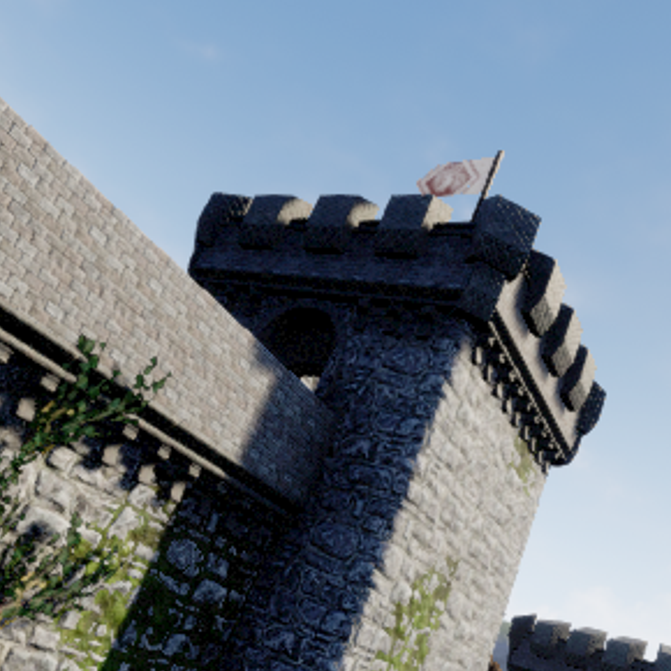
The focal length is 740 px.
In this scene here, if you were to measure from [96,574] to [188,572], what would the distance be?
2.51 meters

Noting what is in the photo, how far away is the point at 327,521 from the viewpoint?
17802 mm

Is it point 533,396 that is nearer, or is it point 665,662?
point 533,396

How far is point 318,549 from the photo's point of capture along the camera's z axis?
17522 millimetres

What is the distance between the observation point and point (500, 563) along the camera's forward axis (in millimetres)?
23127

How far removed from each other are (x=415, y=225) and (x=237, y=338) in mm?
6898

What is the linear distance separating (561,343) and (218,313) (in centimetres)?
1171

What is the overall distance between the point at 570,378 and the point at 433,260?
759cm

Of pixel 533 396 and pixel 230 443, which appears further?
pixel 533 396

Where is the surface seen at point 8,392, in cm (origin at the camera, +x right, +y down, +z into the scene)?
(-531, 96, 1212)

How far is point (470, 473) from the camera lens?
20.3 meters

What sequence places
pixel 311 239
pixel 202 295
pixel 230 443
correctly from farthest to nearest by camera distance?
1. pixel 311 239
2. pixel 230 443
3. pixel 202 295

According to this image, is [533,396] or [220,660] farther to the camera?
[533,396]

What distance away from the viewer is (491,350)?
799 inches

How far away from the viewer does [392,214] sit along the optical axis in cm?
2085

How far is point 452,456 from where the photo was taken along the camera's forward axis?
63.0ft

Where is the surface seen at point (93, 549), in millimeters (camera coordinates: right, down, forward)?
(-4543, 4073, 13779)

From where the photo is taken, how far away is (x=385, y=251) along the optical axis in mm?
20585

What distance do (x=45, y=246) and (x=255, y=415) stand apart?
621 centimetres

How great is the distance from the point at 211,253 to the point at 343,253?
5109 millimetres

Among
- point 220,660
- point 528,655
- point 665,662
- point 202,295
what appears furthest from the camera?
point 528,655

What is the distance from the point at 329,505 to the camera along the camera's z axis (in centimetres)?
1802

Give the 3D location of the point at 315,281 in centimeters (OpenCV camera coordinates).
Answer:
(-53, -150, 2161)
